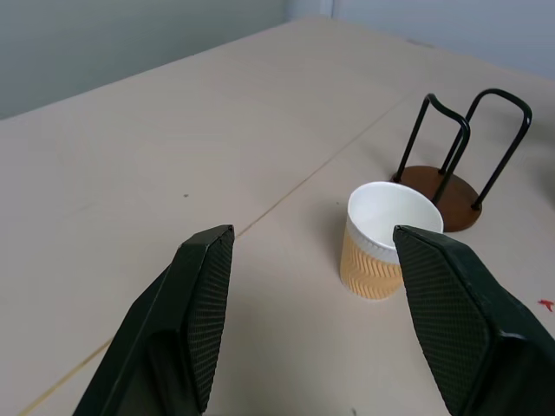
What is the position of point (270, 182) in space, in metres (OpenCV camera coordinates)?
(-0.011, -0.033, 0.412)

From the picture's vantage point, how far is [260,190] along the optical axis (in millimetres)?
402

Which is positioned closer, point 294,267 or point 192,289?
point 192,289

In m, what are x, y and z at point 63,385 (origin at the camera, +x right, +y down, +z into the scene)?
(-0.163, 0.132, 0.253)

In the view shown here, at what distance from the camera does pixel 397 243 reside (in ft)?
0.347

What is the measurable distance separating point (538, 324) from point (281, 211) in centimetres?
32.4

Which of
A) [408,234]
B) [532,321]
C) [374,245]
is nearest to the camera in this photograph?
[532,321]

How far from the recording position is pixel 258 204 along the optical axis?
1.268 ft

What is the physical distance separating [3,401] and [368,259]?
0.286m

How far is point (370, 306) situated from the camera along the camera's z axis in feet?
0.988

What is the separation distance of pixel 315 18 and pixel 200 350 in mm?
1007

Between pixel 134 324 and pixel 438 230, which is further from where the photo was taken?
pixel 438 230

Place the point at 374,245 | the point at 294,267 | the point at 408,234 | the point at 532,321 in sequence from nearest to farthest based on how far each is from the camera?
the point at 532,321
the point at 408,234
the point at 374,245
the point at 294,267

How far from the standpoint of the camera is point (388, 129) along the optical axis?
50.3 centimetres

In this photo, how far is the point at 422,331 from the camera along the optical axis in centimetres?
8.5

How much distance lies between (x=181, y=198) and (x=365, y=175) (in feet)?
0.733

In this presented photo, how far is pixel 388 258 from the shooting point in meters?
0.244

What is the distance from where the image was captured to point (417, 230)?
3.77 inches

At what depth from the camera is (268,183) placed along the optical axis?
411 mm

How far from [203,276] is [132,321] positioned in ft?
0.052

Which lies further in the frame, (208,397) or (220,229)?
(220,229)

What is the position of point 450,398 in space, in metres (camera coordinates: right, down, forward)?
(0.036, 0.040, 0.072)

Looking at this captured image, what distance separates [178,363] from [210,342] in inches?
0.49
